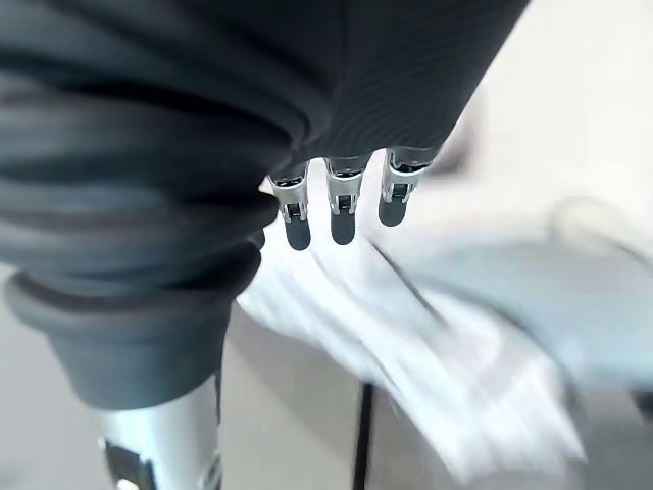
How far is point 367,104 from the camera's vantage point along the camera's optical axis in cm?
8.0

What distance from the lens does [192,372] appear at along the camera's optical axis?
65 mm

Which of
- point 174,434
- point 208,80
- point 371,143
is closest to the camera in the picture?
point 208,80

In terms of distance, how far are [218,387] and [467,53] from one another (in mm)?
99

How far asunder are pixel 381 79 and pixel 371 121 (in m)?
0.01

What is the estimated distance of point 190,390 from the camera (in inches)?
2.65

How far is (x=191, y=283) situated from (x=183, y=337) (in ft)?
0.03

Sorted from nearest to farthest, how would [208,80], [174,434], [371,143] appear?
[208,80]
[174,434]
[371,143]

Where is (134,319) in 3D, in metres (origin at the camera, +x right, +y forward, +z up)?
(-0.032, 0.058, -0.011)

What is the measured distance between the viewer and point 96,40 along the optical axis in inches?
1.73

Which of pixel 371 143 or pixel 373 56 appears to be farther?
pixel 371 143

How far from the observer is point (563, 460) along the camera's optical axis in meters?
0.24

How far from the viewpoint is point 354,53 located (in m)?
0.07

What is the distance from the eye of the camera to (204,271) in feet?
0.20

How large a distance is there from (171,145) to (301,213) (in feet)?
0.40

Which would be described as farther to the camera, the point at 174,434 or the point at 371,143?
the point at 371,143

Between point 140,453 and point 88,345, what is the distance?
0.03 meters

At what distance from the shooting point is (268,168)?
71 millimetres

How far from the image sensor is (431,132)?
3.91 inches

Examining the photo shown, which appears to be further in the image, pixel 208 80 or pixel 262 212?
pixel 262 212

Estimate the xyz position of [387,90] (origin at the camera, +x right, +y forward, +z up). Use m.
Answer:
(0.018, 0.076, 0.040)

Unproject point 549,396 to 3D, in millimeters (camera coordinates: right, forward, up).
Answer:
(184, 249, -105)

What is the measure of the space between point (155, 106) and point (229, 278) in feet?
0.11
